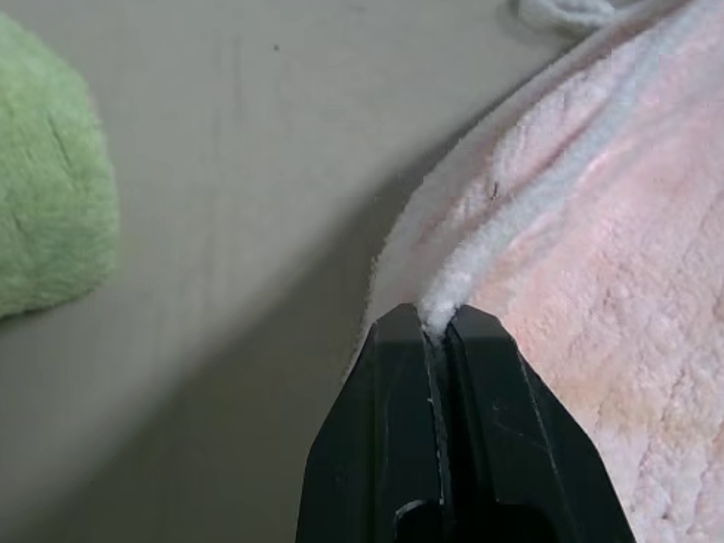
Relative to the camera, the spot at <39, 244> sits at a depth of 113 mm.
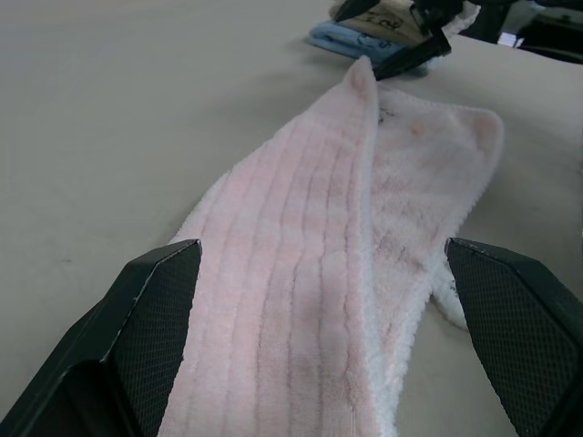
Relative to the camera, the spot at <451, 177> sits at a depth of 258 mm.
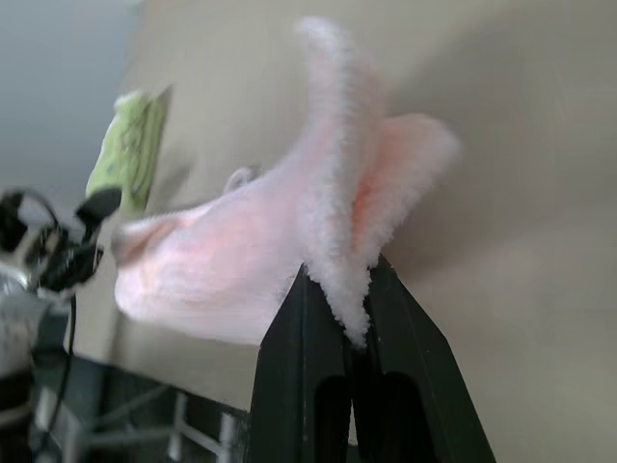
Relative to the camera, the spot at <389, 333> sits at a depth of 63 mm.
